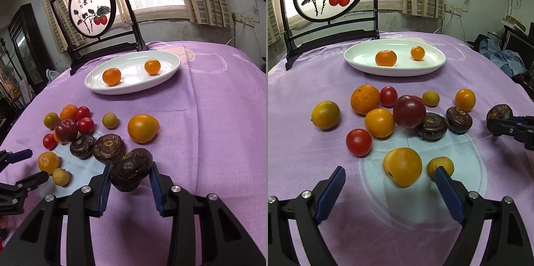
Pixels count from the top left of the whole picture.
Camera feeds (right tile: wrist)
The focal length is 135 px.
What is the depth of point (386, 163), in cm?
12.2
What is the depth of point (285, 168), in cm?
13.3
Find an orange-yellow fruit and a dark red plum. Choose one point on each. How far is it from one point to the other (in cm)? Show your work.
Orange-yellow fruit: at (402, 166), depth ~ 11.4 cm
Dark red plum: at (409, 111), depth ~ 13.8 cm
Difference in the image plane ~ 5.2 cm
Depth difference = 13.8 - 11.4 = 2.4 cm
Total distance = sqrt(difference in the image plane**2 + depth difference**2) = sqrt(5.2**2 + 2.4**2) = 5.7 cm
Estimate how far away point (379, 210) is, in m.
0.113
